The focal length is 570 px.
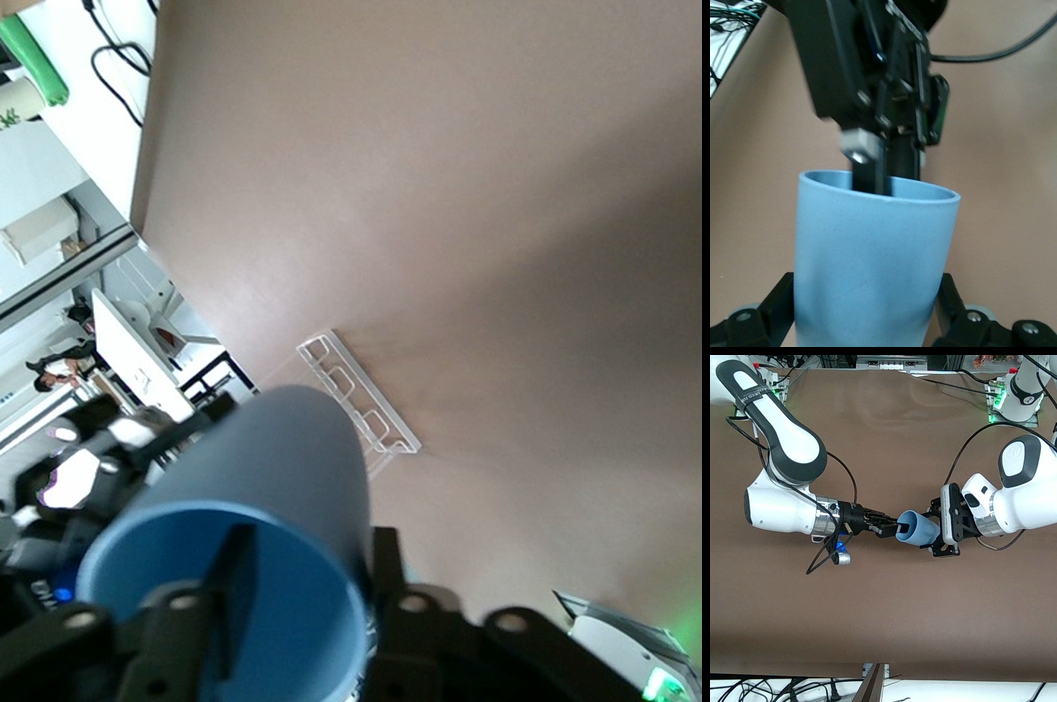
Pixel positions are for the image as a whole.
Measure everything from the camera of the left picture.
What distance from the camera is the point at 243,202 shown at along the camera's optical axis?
74.3 centimetres

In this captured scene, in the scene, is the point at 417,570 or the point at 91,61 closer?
the point at 91,61

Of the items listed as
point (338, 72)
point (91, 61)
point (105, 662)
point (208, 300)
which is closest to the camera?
point (105, 662)

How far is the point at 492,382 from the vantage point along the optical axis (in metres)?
0.604

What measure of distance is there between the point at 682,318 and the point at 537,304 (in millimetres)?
117

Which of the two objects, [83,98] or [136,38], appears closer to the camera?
[136,38]

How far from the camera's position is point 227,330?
3.835 feet

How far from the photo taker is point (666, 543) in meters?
0.564

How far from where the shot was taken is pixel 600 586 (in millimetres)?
723

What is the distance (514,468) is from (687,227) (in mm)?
406

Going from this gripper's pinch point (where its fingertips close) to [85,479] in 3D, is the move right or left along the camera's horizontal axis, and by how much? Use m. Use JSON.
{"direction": "left", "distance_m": 0.145}

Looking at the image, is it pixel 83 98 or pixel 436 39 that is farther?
pixel 83 98

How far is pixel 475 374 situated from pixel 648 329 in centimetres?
22.1

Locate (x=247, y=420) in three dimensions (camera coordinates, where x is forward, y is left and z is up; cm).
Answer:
(18.6, 3.4, -2.3)

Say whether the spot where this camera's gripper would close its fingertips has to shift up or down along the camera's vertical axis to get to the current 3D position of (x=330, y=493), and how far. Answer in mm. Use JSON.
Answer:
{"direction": "up", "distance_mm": 22}

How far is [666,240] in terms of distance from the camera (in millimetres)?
360

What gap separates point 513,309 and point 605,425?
5.40 inches

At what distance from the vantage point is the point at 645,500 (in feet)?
1.783

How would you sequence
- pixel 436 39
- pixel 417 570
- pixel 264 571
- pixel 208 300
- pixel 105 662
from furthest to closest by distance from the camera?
pixel 417 570, pixel 208 300, pixel 436 39, pixel 264 571, pixel 105 662

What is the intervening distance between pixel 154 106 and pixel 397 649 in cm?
79.6

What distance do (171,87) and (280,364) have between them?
522mm

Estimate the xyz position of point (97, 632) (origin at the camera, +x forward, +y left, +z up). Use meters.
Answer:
(0.106, 0.048, -0.053)

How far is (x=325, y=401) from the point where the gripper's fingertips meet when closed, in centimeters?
7.1

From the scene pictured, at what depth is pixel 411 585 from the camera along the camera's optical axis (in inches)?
4.90

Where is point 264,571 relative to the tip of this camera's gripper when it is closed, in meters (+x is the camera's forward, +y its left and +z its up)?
(0.024, 0.018, -0.013)

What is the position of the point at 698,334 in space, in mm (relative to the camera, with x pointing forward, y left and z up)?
(387, -239, 12)

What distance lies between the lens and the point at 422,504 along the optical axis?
3.270 ft
